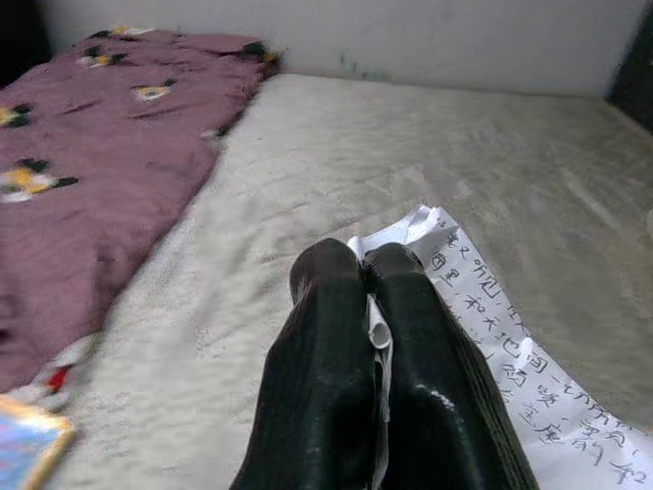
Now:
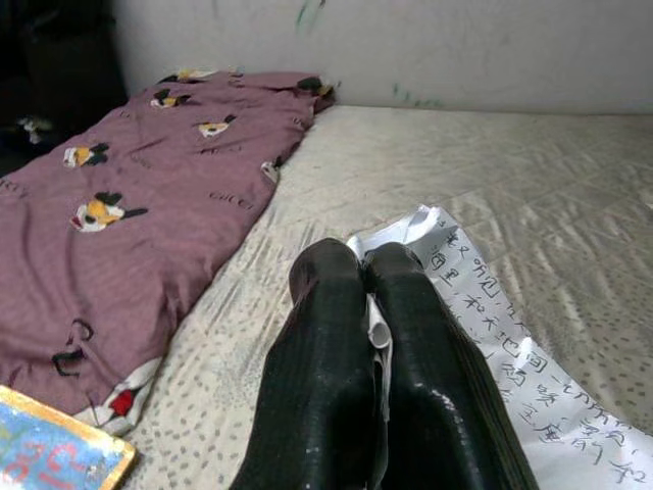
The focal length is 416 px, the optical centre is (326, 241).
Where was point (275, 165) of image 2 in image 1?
[217, 135]
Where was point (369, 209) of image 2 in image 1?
[312, 182]
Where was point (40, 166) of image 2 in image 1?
out of view
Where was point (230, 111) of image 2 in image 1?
[169, 74]
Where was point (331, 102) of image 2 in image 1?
[276, 70]
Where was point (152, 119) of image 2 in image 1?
[82, 79]
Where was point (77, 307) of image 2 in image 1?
[5, 284]
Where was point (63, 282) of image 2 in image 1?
out of view
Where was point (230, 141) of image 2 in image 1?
[169, 107]
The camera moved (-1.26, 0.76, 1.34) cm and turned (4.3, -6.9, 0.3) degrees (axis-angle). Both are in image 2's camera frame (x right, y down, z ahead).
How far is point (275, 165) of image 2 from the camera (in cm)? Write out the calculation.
In image 1: (217, 135)
Lens distortion: small
With the camera's turn undone = (217, 135) rotated by (-4.3, 6.9, -0.3) degrees = (270, 170)
Parallax in x = 270 - 275 = -5 px, too small to triangulate
Estimated depth ~ 95.8 cm
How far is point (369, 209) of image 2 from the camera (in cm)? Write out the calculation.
In image 1: (312, 182)
Lens distortion: small
With the camera's turn undone = (312, 182) rotated by (-4.3, 6.9, -0.3) degrees = (362, 213)
Parallax in x = 362 - 369 = -7 px, too small to triangulate
Estimated depth ~ 81.2 cm
